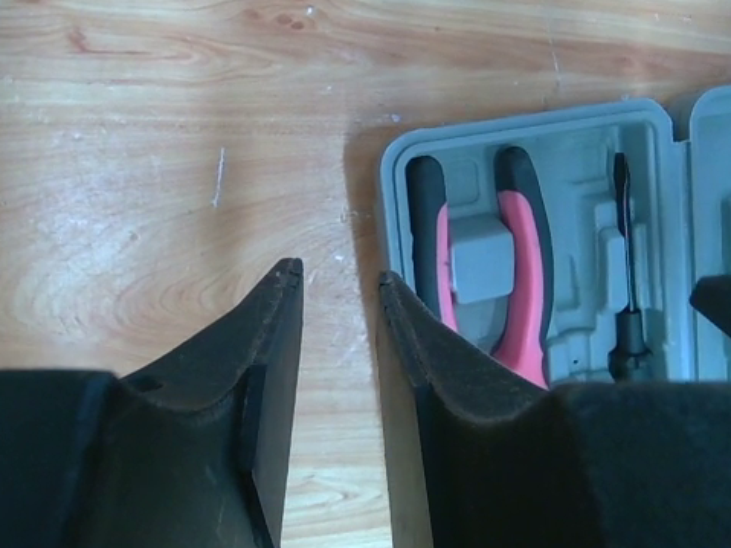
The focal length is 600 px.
Which way should I slide the crop box to centre the tool case located at (722, 162), left or right? right
Splitting the image down the middle and listing items per half, on which half's list, left or right, does the tool case located at (722, 162) not appear? left
Relative to the screwdriver located at (631, 354), which way, right or left in the camera view, is the gripper's sideways misalignment? left
